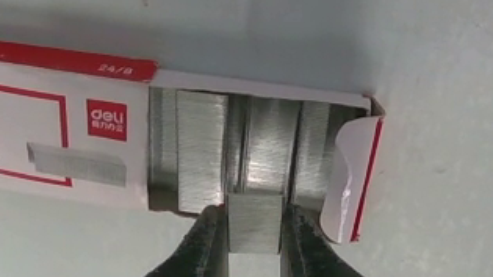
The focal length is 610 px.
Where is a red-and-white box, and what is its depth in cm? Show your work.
Pixel: (19, 116)
Endpoints: (111, 206), (135, 59)
Size in the image = √((135 − 111)² + (206 − 59)²) = 149 px
Actual size ≈ 3.9 cm
Distance = focal length × actual size / size in the image = 610 × 3.9 / 149 = 16.0 cm
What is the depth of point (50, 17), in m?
0.147
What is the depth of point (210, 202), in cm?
15.7
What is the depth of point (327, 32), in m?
0.138
